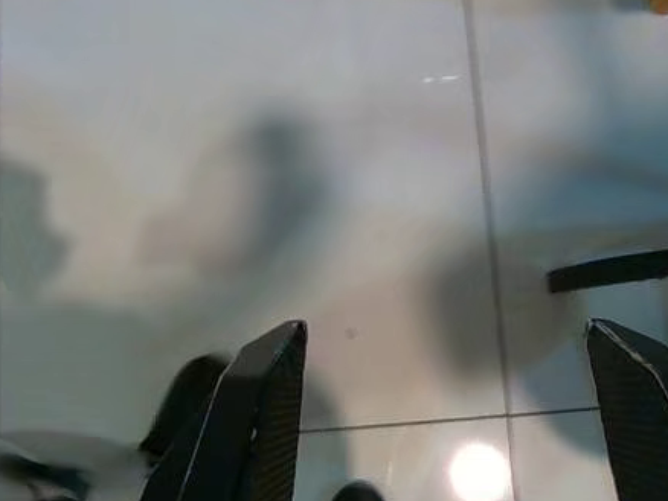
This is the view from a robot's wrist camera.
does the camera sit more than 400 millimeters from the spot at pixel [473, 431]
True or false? true
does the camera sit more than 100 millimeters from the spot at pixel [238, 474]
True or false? false
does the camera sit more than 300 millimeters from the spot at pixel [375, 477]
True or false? true
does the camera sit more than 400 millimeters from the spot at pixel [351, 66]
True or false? true
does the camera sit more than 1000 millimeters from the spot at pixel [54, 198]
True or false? false
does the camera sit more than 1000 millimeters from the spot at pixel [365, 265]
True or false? false
